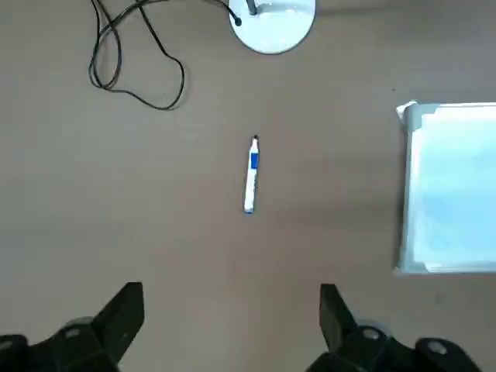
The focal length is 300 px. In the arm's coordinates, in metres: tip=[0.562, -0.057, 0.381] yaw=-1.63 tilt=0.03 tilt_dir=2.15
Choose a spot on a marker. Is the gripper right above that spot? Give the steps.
Marker: pixel (253, 149)
Going straight down, the gripper lands at: (253, 188)
Offset right in the picture ≈ 0.001 m
Offset up in the picture ≈ 0.069 m
Picture right, in the arm's axes = (cos(yaw), sin(yaw)) = (cos(-1.63), sin(-1.63)) = (-0.059, -0.998)
Picture up, in the arm's axes = (-sin(yaw), cos(yaw)) = (0.998, -0.059)
Move = offset right * picture right + offset up * picture up = 0.001 * (-0.059, -0.998) + 0.069 * (0.998, -0.059) = (0.069, -0.005) m
New position = tip + move = (0.562, -0.057) + (0.069, -0.005) = (0.631, -0.062) m
Distance to move = sqrt(0.069^2 + (-0.005)^2) = 0.069 m
Lined up (within 0.02 m)? 0.069 >= 0.02, so no
